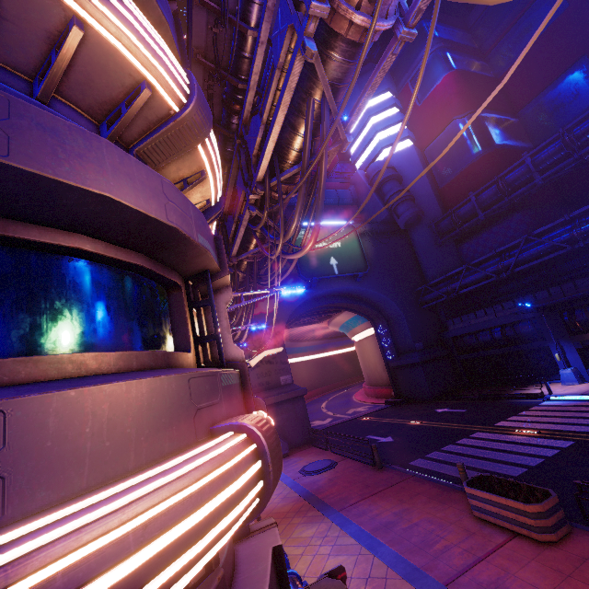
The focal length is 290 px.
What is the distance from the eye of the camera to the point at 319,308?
32.3 metres

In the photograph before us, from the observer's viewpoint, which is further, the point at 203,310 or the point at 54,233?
the point at 203,310

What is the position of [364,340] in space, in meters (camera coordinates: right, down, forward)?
(9.20, 5.95, 38.47)

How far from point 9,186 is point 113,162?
0.87 m

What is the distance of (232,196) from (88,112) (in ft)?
39.6

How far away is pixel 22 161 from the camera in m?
2.24

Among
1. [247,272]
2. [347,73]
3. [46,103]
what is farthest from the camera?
[247,272]

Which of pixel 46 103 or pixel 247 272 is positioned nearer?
pixel 46 103

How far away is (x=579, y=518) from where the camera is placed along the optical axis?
7.74 meters

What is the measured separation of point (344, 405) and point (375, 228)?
22.9 meters

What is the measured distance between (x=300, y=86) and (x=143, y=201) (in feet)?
18.1

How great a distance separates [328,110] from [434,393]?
27824 mm

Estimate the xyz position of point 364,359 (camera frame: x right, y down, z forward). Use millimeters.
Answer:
(9600, 8847, 40156)

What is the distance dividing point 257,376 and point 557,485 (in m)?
17.8

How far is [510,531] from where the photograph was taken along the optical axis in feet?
25.0

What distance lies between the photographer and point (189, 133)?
4.14 metres

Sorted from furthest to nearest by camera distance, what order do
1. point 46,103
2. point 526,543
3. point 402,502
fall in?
point 402,502 → point 526,543 → point 46,103

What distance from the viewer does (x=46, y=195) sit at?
2469 millimetres

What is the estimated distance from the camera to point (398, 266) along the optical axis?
32.0m

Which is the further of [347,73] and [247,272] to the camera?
[247,272]

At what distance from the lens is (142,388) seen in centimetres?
239

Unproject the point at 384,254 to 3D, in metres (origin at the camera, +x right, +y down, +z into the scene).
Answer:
(9.69, -4.32, 31.81)

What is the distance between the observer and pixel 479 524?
819 centimetres
